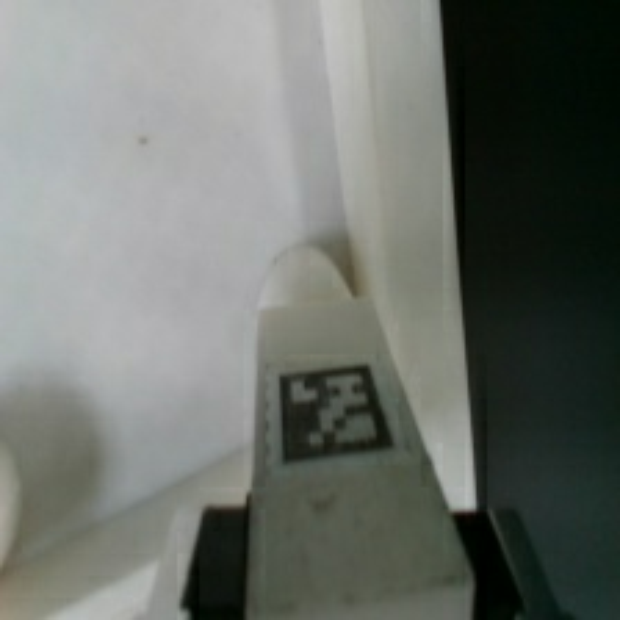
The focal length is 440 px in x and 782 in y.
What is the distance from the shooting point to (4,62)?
12.1 cm

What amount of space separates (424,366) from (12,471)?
12.9 cm

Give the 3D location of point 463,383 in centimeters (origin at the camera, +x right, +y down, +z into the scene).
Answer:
(4.5, 1.3, 13.3)

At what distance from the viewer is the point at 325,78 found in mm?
135

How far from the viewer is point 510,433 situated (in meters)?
0.17

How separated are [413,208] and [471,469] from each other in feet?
0.17

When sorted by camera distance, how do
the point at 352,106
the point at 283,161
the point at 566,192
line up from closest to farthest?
the point at 352,106 → the point at 283,161 → the point at 566,192

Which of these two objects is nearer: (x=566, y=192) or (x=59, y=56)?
(x=59, y=56)

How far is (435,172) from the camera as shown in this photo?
12.0cm

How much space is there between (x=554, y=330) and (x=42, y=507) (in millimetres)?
185

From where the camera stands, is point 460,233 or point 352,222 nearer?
point 352,222

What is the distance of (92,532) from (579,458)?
0.19m

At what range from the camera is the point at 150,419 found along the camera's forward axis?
0.469ft

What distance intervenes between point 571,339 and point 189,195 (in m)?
0.15

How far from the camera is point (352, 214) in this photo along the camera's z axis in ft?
0.43

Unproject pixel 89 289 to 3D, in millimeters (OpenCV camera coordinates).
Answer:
(-68, -3, 134)

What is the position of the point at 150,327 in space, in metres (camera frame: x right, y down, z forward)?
(-0.052, 0.004, 0.138)

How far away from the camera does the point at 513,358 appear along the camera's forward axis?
0.17 metres

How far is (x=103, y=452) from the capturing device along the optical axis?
0.14 metres

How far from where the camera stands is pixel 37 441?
138mm

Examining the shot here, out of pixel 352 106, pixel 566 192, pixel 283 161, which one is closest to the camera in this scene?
pixel 352 106

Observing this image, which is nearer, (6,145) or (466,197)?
(6,145)

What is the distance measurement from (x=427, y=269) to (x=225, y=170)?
0.06m
